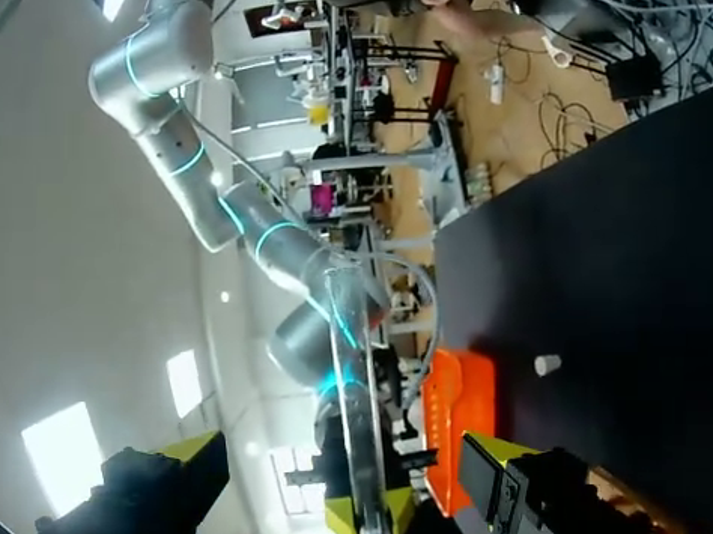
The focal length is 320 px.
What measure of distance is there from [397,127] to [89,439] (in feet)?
13.78

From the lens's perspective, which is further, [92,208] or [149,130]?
[92,208]

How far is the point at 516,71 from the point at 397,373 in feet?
8.47

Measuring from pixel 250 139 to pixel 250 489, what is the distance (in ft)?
19.44

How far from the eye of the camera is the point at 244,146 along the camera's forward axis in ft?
17.98

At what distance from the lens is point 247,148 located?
5.48 metres

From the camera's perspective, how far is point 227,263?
464.0cm

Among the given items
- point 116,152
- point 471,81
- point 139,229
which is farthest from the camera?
point 139,229

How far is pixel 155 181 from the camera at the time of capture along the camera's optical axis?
2.77m

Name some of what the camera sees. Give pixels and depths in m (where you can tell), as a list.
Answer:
- tube (363, 426)
- small white stopper (546, 364): 0.292 m
- orange bin (459, 409): 0.426 m

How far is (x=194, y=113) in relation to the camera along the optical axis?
12.077 feet

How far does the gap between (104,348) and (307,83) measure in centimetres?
448.7

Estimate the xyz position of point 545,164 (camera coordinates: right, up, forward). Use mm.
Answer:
(854, 500, 1230)

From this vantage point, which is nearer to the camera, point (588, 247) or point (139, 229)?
point (588, 247)

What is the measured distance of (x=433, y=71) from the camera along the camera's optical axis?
2.30 m

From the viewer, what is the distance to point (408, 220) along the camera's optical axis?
12.204 ft

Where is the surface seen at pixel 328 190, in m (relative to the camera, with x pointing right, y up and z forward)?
(-0.442, 1.271, 5.154)

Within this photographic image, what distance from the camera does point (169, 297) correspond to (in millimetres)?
2840
